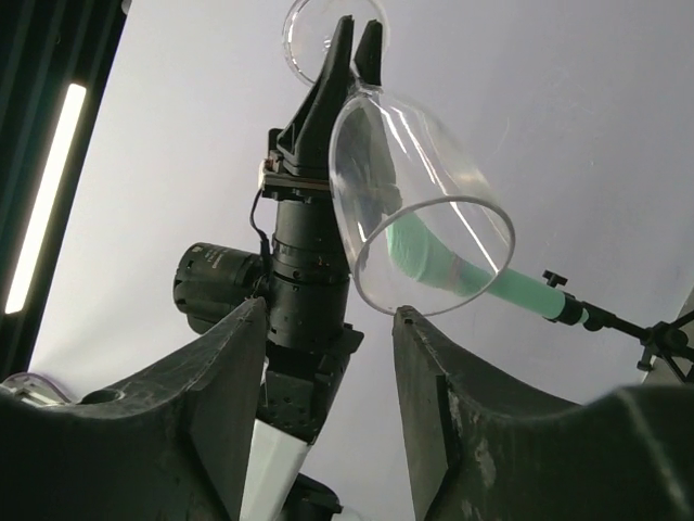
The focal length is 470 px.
Which one is more distant from the lens: the point at (x=523, y=63) or the point at (x=30, y=119)?
point at (x=30, y=119)

Find the depth of the point at (x=406, y=191). (Unit: inches) Digits only.
5.9

Compute the depth of the point at (x=165, y=80) in camera coordinates. (Unit: inches) Digits only.
29.2

What is the depth value of the point at (x=400, y=204), in inches? Digits only.
5.8

From the camera's point of view, is the point at (x=551, y=223) more than 22in away?
yes

What's the distance from my viewpoint to the point at (x=171, y=312), in inches? Digits only.
31.3

